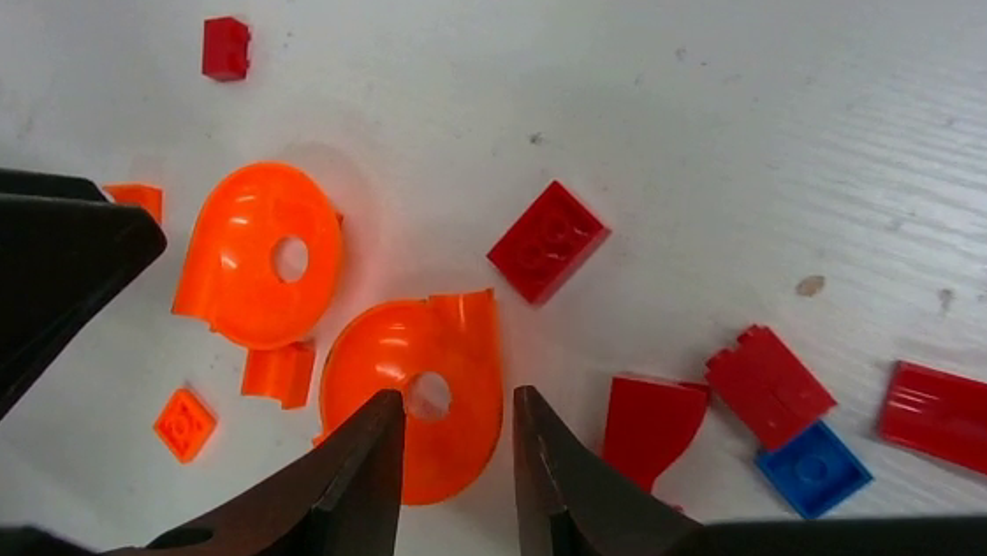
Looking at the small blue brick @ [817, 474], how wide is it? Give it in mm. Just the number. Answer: 15
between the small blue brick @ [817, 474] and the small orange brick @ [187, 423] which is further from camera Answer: small orange brick
